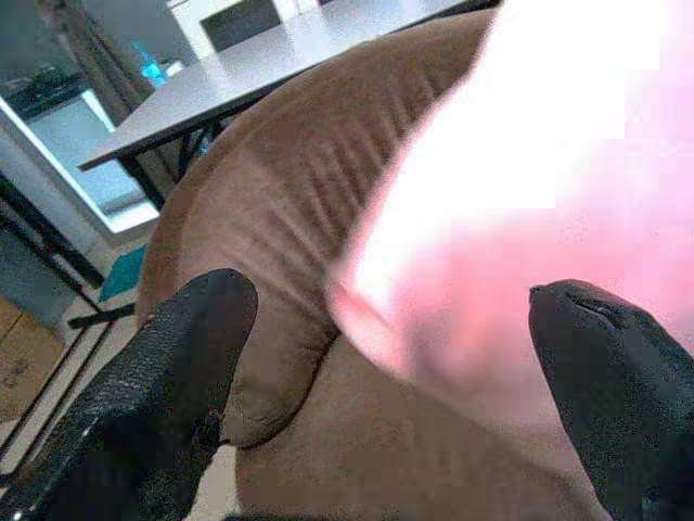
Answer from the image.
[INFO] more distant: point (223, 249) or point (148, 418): Point (223, 249)
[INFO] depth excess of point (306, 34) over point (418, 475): 52.7cm
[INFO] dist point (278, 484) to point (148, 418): 58.2cm
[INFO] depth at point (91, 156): 88.7cm
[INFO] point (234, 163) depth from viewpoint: 66.0cm
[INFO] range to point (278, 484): 57.1cm
